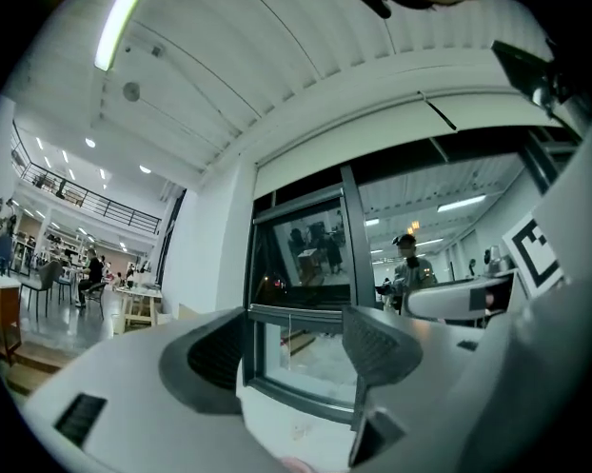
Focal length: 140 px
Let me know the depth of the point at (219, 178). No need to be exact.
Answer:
Approx. 1.5 metres
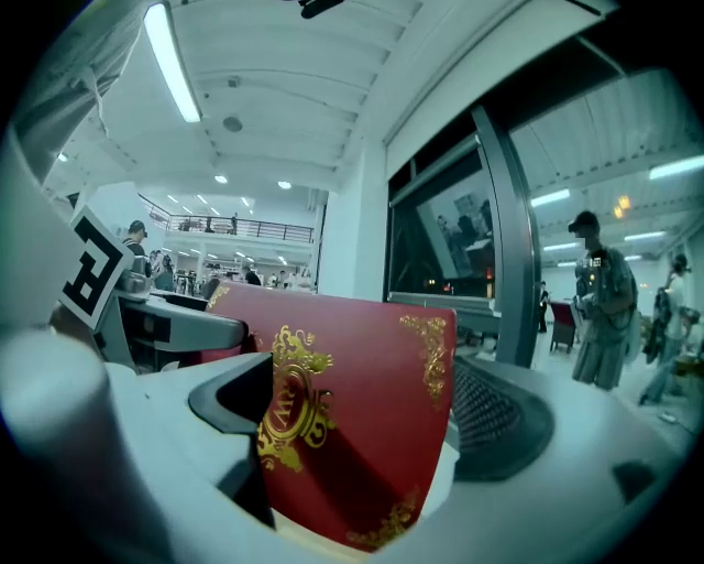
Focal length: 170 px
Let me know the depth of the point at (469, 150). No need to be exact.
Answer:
Approx. 0.6 metres
